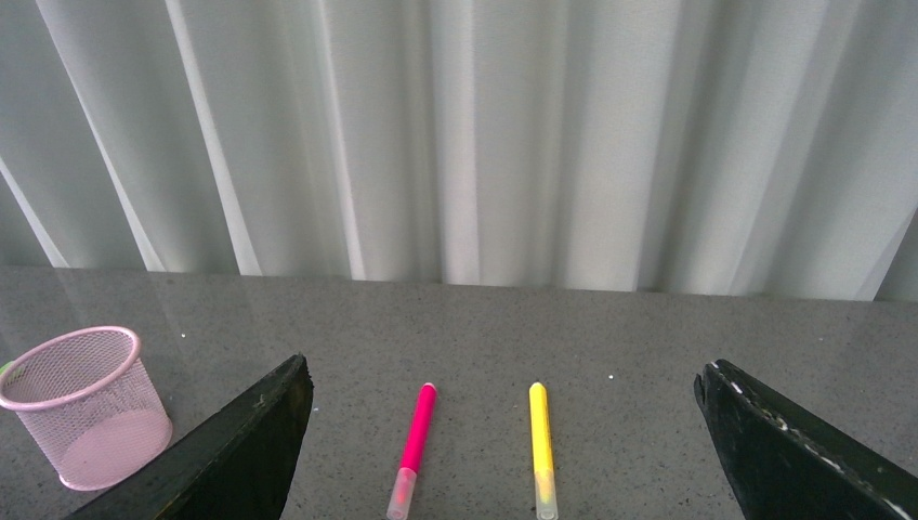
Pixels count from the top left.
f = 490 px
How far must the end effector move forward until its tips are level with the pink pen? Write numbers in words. Seven inches
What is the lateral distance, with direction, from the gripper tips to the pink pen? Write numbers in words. Left by two inches
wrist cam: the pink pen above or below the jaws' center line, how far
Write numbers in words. Down by ten inches
